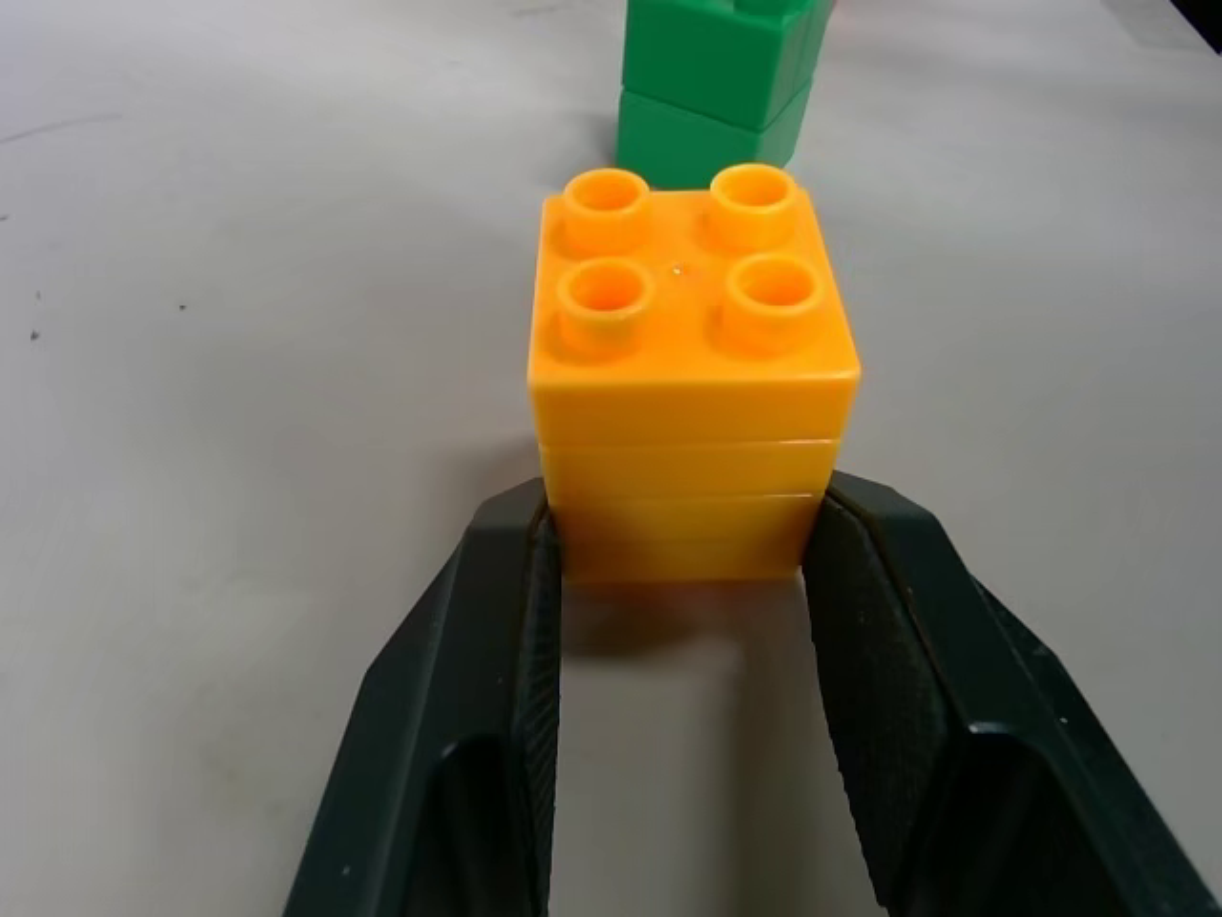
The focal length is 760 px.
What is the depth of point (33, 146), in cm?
15.4
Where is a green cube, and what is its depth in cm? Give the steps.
Location: (676, 148)
Opposite edges: (618, 141), (799, 132)
Size in pixels = sqrt((799 - 618)^2 + (141 - 132)^2) = 181 px
Physical size: about 3.8 cm
Depth = focal length * physical size / size in pixels = 760 * 3.8 / 181 = 16.0 cm
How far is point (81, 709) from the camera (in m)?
0.084
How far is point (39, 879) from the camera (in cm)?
7.3
